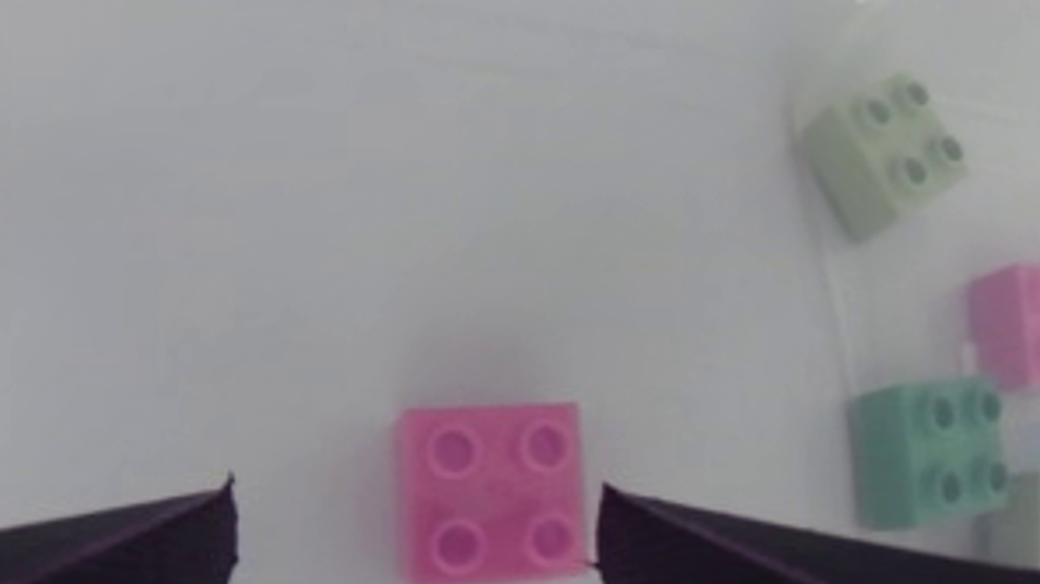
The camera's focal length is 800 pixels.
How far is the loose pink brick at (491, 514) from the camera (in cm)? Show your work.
Actual span ≈ 3.0 cm
Edges: (487, 407), (494, 582)
Span in pixels = √((494 - 487)² + (582 - 407)²) = 175 px
Depth = focal length × actual span / span in pixels = 800 × 3.0 / 175 = 13.7 cm
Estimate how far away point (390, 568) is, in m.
0.146
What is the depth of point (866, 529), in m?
0.159
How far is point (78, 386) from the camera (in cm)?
14.6
